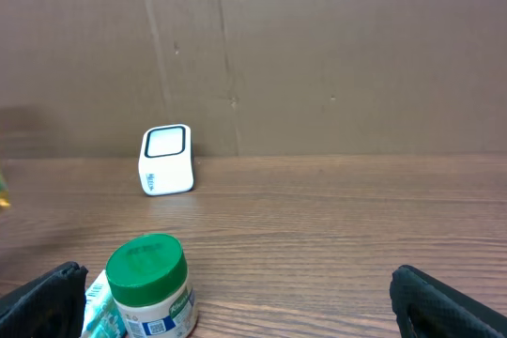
from the fingertips, is the green-lidded white plastic jar at (147, 268) under 8 cm away
No
